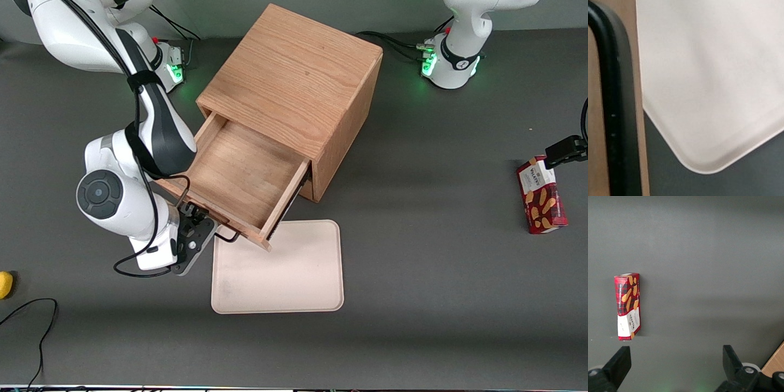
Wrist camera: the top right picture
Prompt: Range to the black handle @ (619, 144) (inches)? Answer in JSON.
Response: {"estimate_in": 4.8}

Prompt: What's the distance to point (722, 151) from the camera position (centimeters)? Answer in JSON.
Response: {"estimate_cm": 38.8}

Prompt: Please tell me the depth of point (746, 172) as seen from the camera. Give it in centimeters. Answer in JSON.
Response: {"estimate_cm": 38.7}

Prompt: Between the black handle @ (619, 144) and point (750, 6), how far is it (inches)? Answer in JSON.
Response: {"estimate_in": 10.8}

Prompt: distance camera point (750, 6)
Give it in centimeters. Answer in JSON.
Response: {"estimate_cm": 36.1}

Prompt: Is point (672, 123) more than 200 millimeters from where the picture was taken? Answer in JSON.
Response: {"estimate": true}

